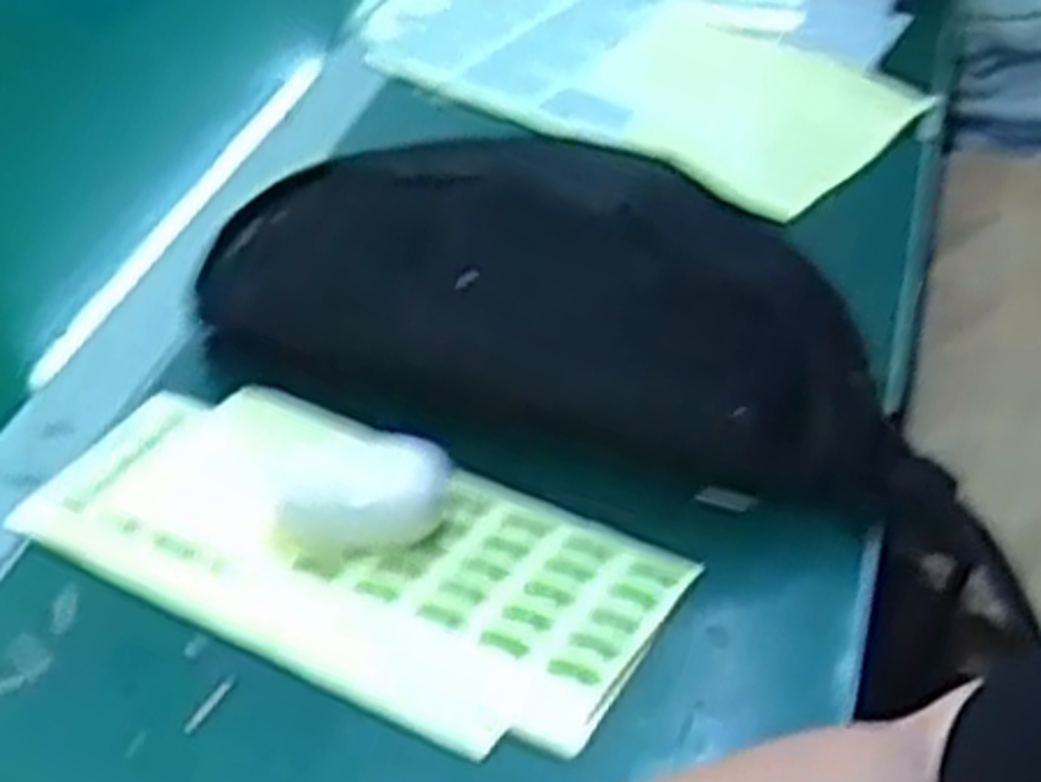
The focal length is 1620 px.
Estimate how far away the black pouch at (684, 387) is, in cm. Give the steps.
Edge pixels: (193, 293), (1032, 609)
Actual span ~ 34.5 cm
Apparent span = sqrt((1032 - 193)**2 + (609 - 293)**2) = 897 px
Depth = focal length * actual span / apparent span = 1620 * 34.5 / 897 = 62.3 cm
